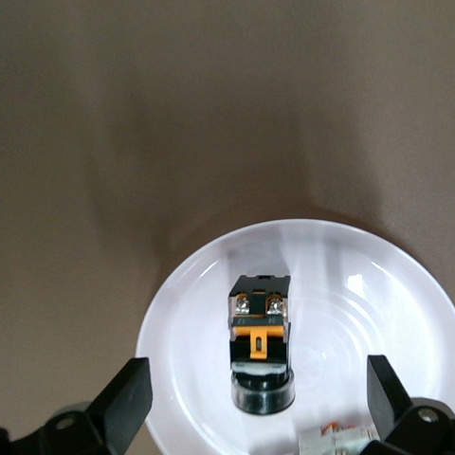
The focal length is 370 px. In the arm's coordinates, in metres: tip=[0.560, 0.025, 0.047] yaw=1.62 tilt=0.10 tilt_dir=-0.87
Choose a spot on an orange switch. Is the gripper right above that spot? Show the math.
Orange switch: pixel (261, 344)
Going straight down, the gripper lands at: (262, 345)
Offset right in the picture: about -0.001 m
Offset up in the picture: about 0.000 m
Picture right, in the arm's axes = (cos(yaw), sin(yaw)) = (cos(1.62), sin(1.62)) = (-0.049, 0.999)
Picture up, in the arm's axes = (-sin(yaw), cos(yaw)) = (-0.999, -0.049)
Move = offset right * picture right + offset up * picture up = -0.001 * (-0.049, 0.999) + 0.000 * (-0.999, -0.049) = (0.000, -0.001) m
Target = tip + move = (0.560, 0.025) + (0.000, -0.001) = (0.560, 0.024) m
Distance to move = sqrt(0.000^2 + (-0.001)^2) = 0.001 m
Lined up (within 0.02 m)? 0.001 < 0.02, so yes
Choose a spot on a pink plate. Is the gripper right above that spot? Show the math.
Pink plate: pixel (384, 295)
Going straight down, the gripper lands at: (262, 345)
Offset right in the picture: about 0.064 m
Offset up in the picture: about 0.016 m
Picture right, in the arm's axes = (cos(yaw), sin(yaw)) = (cos(1.62), sin(1.62)) = (-0.049, 0.999)
Picture up, in the arm's axes = (-sin(yaw), cos(yaw)) = (-0.999, -0.049)
Move = offset right * picture right + offset up * picture up = 0.064 * (-0.049, 0.999) + 0.016 * (-0.999, -0.049) = (-0.019, 0.063) m
Target = tip + move = (0.560, 0.025) + (-0.019, 0.063) = (0.541, 0.088) m
Distance to move = sqrt((-0.019)^2 + 0.063^2) = 0.066 m
Lined up (within 0.02 m)? 0.066 >= 0.02, so no
